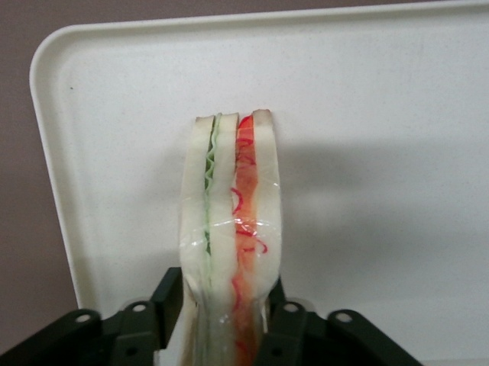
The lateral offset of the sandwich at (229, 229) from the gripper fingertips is 0.2 in to the right.
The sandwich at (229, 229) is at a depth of 5.1 in.
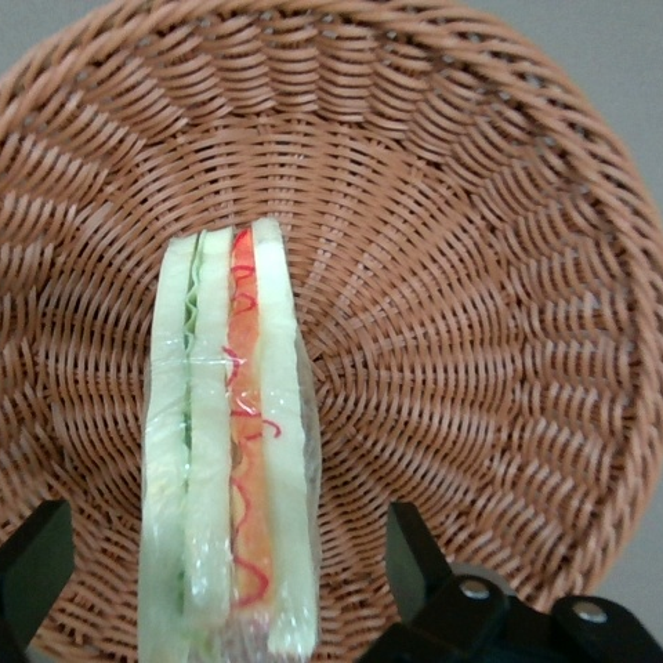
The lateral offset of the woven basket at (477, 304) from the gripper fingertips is 3.9 in to the right.
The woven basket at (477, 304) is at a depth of 9.0 in.
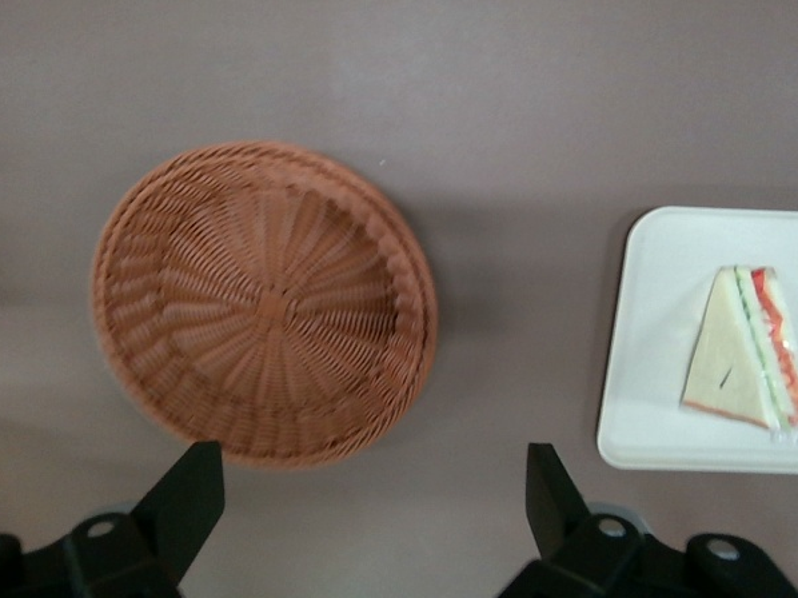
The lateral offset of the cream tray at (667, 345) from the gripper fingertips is 10.0 in to the right.
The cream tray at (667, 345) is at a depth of 19.5 in.
